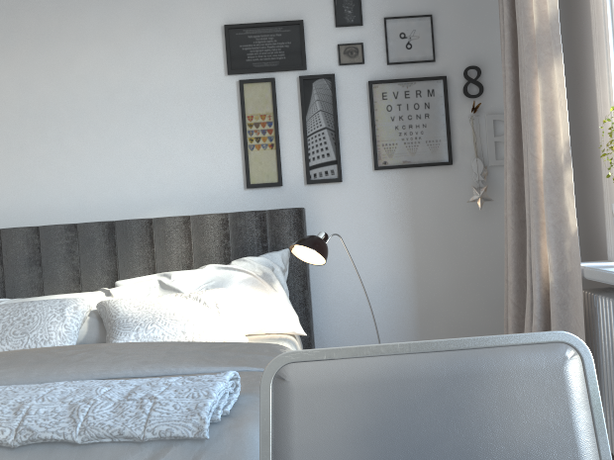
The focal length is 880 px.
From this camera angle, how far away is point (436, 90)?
4052mm

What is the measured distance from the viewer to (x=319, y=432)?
1.08 metres

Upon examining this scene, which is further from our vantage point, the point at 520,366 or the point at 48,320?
the point at 48,320

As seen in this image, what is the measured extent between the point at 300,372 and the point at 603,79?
2407mm

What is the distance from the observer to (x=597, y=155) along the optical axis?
3.33 m

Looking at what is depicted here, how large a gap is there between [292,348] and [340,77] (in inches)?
54.2

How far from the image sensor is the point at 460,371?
1.09 meters

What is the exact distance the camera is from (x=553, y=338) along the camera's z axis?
1096 millimetres

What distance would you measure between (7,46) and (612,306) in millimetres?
2940

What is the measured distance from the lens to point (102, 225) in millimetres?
3969

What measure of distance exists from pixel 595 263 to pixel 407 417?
2.20 metres

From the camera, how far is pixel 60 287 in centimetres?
398

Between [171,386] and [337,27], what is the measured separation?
93.8 inches

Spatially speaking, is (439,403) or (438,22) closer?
(439,403)

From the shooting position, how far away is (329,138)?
407cm

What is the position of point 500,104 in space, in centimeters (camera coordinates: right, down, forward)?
(90, -59, 405)

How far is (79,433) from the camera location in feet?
6.35

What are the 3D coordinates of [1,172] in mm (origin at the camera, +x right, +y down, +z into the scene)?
(-1398, -264, 4158)

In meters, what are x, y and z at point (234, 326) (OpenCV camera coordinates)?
(-0.27, 0.37, 3.37)

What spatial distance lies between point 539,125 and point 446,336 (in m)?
1.28

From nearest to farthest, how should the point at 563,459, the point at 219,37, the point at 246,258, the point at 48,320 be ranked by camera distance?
the point at 563,459 → the point at 48,320 → the point at 246,258 → the point at 219,37

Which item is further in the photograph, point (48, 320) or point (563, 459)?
point (48, 320)

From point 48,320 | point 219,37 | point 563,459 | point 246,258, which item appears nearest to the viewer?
point 563,459
